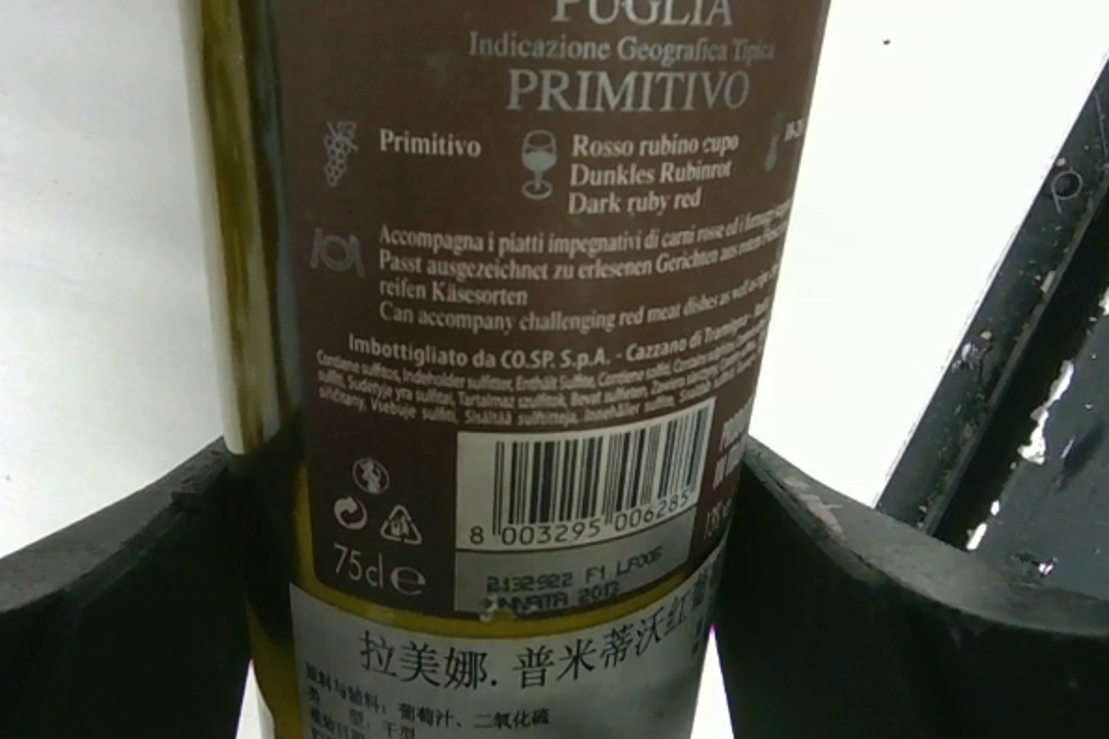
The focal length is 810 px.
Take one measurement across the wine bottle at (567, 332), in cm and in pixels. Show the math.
Real size ≈ 6.1 cm
Edge pixels: (219, 332), (764, 332)
Apparent size = 764 - 219 = 545 px
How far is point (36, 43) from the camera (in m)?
0.19
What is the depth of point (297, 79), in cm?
7.1
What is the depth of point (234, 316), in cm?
8.8
